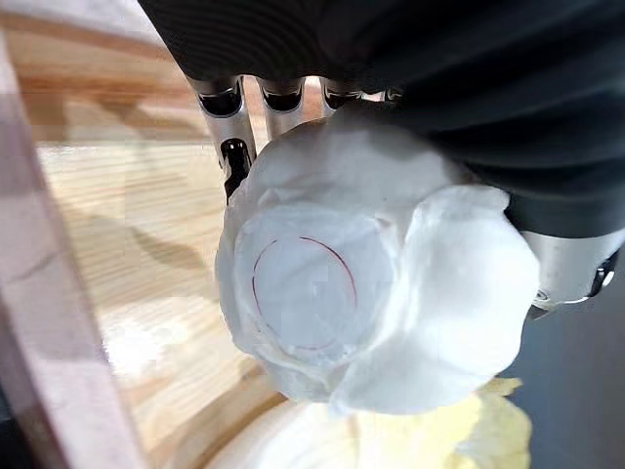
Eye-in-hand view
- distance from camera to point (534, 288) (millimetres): 69
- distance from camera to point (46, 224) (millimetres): 136
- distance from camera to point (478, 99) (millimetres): 50
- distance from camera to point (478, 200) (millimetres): 64
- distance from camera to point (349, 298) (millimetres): 65
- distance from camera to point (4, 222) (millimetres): 119
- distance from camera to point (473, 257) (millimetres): 62
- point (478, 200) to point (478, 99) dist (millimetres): 22
